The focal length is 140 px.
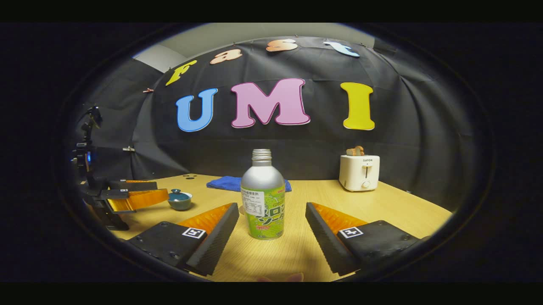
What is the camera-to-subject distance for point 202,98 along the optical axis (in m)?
0.68

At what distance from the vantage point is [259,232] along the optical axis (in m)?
0.19

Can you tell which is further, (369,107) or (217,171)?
(217,171)

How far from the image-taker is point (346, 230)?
7.6 cm

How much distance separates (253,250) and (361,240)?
0.523ft

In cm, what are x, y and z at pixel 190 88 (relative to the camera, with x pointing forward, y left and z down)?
(67.0, 50.6, -57.4)

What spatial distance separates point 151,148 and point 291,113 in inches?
35.31

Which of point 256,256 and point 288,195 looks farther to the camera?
point 288,195

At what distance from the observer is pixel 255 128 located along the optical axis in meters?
0.63

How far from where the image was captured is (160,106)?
28.53 inches

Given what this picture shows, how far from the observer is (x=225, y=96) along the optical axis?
0.64 meters

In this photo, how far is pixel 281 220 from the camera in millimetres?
197

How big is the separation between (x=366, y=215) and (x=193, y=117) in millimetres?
943

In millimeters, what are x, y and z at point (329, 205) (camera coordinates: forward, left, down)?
(318, -155, 113)

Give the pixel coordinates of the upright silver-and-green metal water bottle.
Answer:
(263,197)

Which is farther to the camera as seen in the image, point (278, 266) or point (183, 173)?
point (183, 173)

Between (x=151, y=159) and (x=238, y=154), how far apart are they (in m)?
0.63

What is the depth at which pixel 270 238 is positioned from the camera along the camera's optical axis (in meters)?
0.19
